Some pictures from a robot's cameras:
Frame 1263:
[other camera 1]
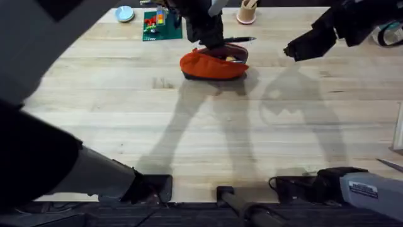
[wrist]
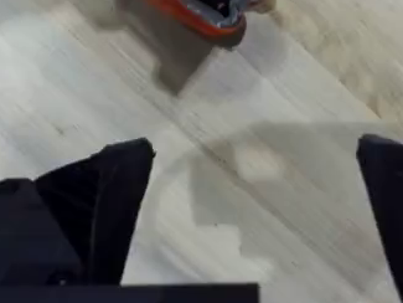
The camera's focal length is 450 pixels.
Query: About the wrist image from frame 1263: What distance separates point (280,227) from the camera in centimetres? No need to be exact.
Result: 43 centimeters
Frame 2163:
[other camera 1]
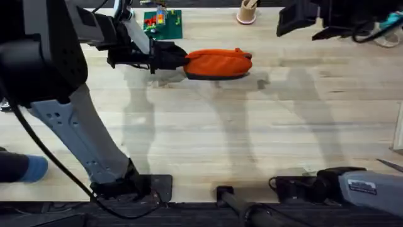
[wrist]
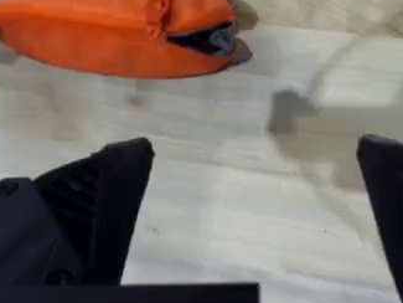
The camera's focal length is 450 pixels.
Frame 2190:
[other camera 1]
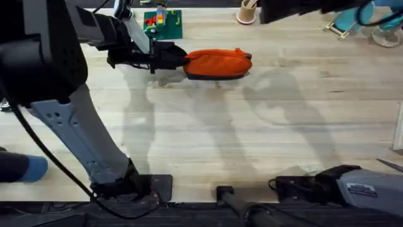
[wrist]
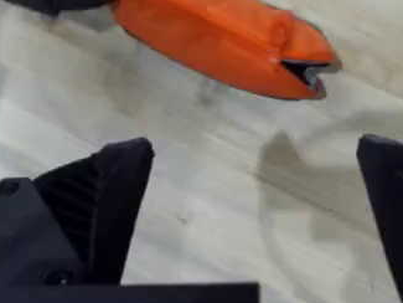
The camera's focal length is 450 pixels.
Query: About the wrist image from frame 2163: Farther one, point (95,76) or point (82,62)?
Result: point (95,76)
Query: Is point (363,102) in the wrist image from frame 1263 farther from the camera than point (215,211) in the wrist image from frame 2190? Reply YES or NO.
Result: NO
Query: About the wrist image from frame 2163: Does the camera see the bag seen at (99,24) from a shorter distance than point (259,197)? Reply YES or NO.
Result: YES
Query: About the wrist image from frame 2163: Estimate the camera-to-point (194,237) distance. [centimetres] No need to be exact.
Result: 45 centimeters
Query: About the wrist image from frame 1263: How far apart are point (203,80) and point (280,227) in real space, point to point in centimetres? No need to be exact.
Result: 16 centimeters
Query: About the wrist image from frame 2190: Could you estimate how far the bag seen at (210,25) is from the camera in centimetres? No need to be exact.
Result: 38 centimeters
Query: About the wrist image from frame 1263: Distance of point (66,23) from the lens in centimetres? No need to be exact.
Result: 43 centimeters
